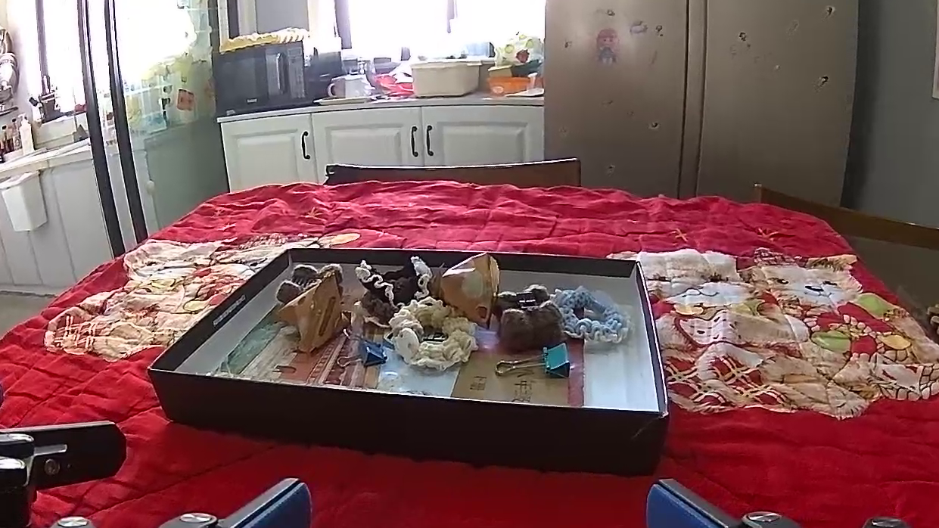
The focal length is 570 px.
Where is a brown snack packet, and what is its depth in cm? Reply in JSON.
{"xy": [469, 286], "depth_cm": 40.1}
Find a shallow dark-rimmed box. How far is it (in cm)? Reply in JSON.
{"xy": [612, 419], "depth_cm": 27.8}
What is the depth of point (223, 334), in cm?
40.8
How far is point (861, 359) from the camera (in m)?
0.381
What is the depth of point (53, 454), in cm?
13.2
